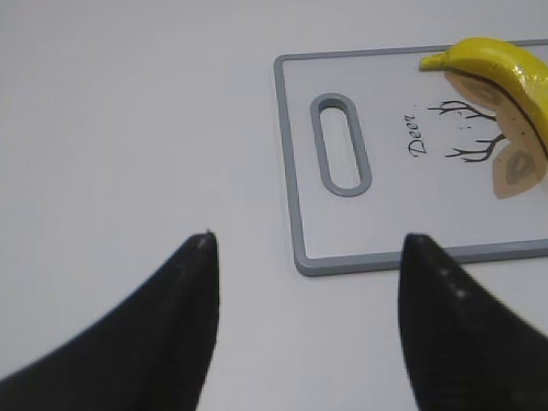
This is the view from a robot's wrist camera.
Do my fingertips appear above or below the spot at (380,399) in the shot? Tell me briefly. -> The fingertips appear above the spot at (380,399) in the shot.
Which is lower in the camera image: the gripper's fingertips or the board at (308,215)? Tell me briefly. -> The gripper's fingertips are lower in the camera image.
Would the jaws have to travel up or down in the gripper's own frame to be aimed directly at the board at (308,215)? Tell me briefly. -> The gripper should go down.
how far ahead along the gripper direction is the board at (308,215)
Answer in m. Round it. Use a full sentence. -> Ignoring sideways offset, the board at (308,215) is ahead of the fingertips along the gripper's pointing direction by 0.26 m.
